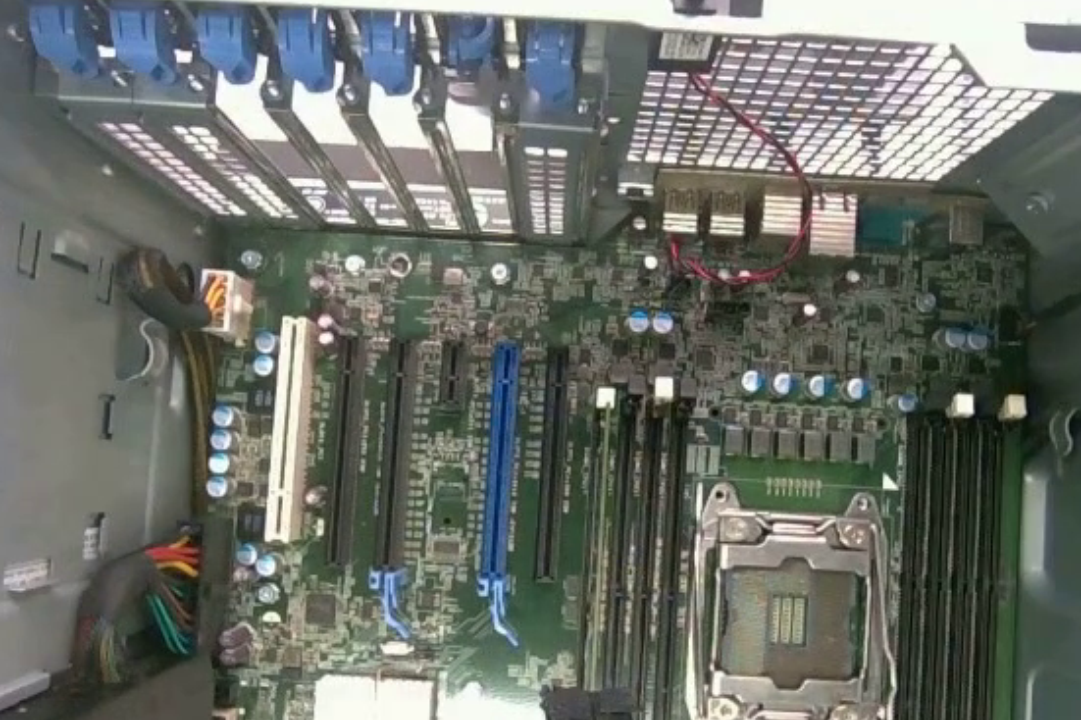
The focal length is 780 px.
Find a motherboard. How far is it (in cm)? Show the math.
Position in the image: (516, 475)
Opposite edges: (235, 527), (1018, 539)
Span in pixels = √((1018 - 235)² + (539 - 527)²) = 783 px
True span ≈ 30.7 cm
Depth = focal length · true span / span in pixels = 780 · 30.7 / 783 = 30.6 cm
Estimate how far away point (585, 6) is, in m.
0.160
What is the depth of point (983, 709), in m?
0.297
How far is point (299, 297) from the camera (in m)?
0.309
